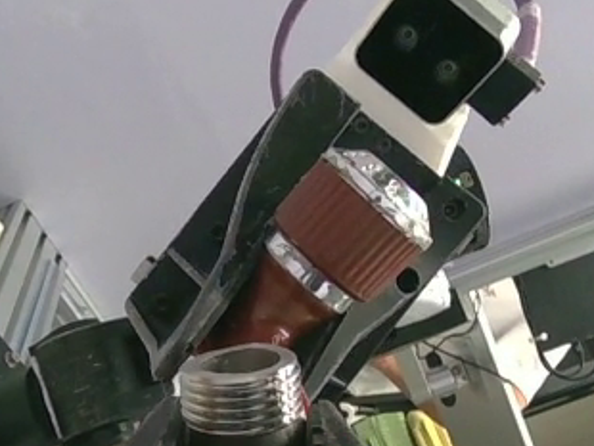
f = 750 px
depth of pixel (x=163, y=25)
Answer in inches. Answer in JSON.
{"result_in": 28.4}
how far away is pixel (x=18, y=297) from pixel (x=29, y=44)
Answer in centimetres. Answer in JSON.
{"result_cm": 23.8}
